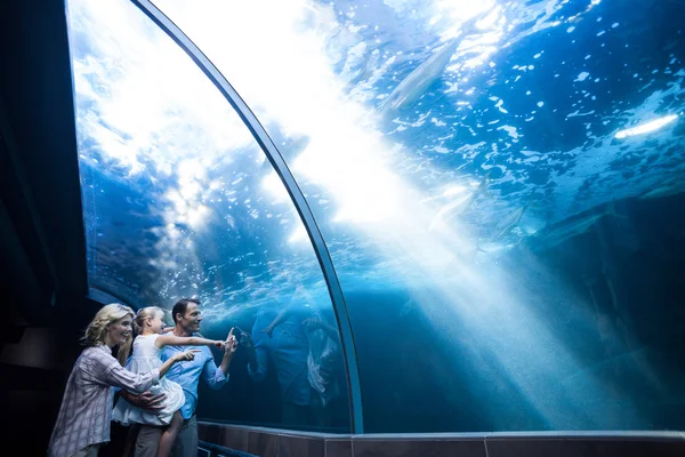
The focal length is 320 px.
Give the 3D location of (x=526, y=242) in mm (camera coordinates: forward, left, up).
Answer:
(20750, -11864, -918)

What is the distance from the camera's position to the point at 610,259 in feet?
60.7

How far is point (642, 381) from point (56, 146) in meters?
26.8

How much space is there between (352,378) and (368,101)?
21.4 feet

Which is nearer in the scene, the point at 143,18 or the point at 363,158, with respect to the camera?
the point at 143,18

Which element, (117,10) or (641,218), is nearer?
(117,10)

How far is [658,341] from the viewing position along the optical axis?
56.6ft

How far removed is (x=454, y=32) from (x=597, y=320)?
2372cm

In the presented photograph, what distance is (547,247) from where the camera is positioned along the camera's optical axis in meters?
21.0

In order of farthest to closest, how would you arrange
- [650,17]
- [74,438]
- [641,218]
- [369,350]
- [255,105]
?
[369,350], [641,218], [650,17], [255,105], [74,438]

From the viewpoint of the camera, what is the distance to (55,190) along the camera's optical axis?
4953 mm

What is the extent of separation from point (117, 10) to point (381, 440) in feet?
19.6

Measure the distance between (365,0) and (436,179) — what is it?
7.50 m

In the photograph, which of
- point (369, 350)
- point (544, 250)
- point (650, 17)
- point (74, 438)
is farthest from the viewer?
point (369, 350)

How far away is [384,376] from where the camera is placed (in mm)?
27031

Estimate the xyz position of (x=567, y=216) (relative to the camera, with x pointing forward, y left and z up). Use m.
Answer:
(17.31, -12.11, 0.64)

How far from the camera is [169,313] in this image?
38.6ft

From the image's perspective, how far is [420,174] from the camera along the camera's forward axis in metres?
11.8

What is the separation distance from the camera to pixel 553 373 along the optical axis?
33344 millimetres

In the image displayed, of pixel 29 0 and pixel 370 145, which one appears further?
pixel 370 145

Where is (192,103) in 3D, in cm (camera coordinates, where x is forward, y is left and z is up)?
(612, 285, 237)

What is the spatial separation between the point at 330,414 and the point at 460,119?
1231 cm

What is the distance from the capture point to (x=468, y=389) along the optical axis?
31.2 meters
